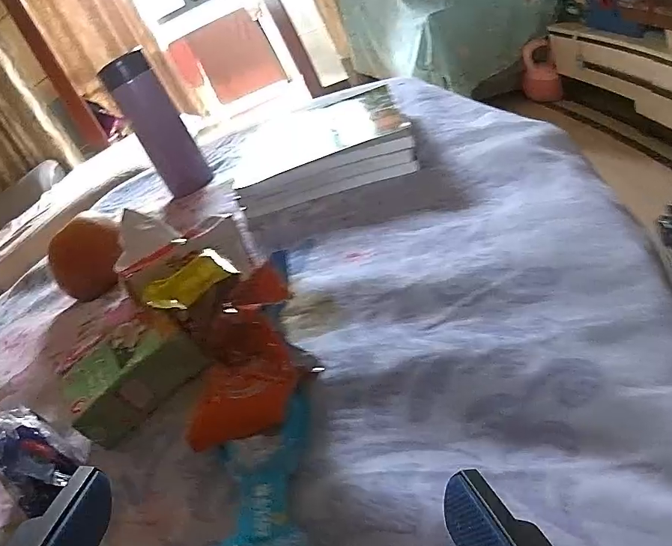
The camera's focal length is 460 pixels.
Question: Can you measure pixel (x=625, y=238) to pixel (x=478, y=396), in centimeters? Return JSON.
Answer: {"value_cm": 11.7}

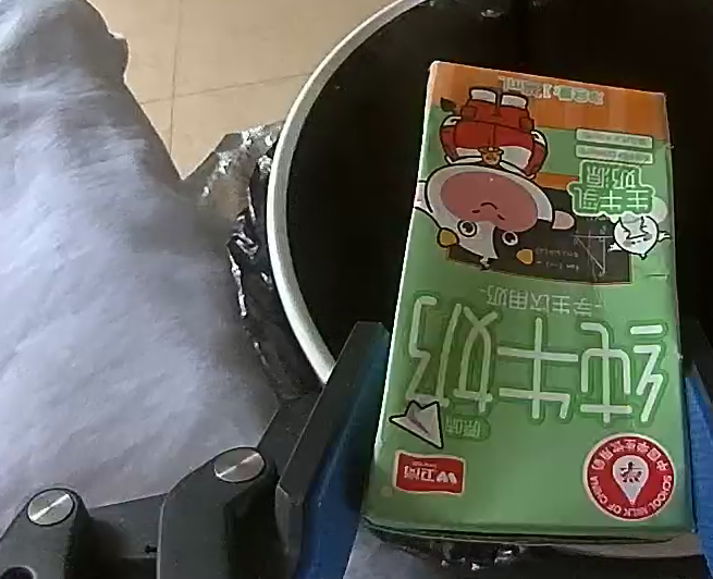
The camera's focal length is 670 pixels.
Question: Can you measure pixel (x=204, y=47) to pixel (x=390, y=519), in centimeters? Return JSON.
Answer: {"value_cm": 92.9}

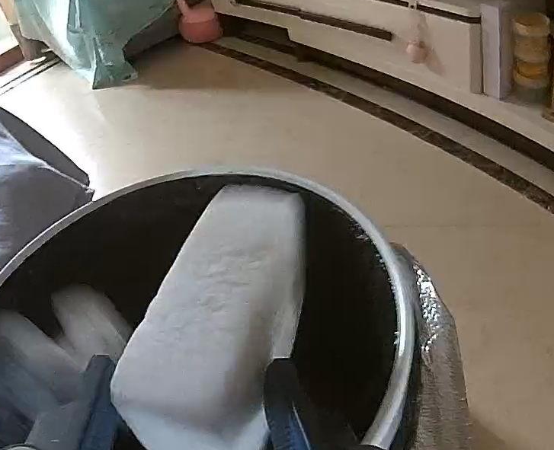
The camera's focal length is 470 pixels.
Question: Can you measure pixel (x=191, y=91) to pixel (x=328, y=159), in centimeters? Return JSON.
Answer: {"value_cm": 59.6}

